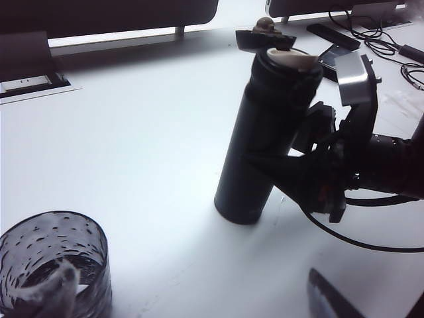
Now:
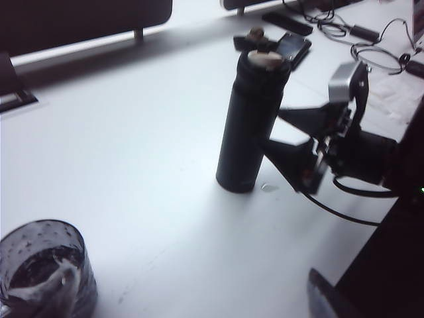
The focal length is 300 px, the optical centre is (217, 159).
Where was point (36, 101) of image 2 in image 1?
[68, 84]
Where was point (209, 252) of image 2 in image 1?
[243, 273]
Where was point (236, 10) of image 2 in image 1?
[281, 19]
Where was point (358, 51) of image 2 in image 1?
[408, 71]
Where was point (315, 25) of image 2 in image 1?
[362, 41]
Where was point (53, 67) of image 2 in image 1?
[89, 54]
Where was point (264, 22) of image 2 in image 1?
[307, 32]
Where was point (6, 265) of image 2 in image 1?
[11, 260]
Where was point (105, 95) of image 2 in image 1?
[139, 87]
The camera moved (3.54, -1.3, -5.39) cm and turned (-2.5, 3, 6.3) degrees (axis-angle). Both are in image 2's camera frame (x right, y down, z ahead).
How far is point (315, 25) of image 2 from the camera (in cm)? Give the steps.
Same point in image 1: (362, 41)
Lens distortion: small
Without the rotation = (362, 41) rotated by (2.5, -3, -6.3) degrees = (331, 14)
Shift in x = 331 − 315 = 16 px
Pixels from centre = 331 − 217 = 114 px
Depth = (focal length × move right − pixels from centre × move ahead) / shift = (300 × 3.54 − 114 × (-5.39)) / 16 = (1062 − (-614.46)) / 16 = 1676.46 / 16 = 104.8 cm
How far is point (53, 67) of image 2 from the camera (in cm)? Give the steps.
Same point in image 1: (89, 54)
Lens distortion: small
Without the rotation = (89, 54) rotated by (2.5, -3, -6.3) degrees = (56, 52)
Shift in y = 52 − 67 = -15 px
Pixels from centre = 52 − 159 = -107 px
Depth = (focal length × move down − pixels from centre × move ahead) / shift = (300 × (-1.3) − (-107) × (-5.39)) / (-15) = (-390 − 576.73) / (-15) = -966.73 / (-15) = 64.4 cm
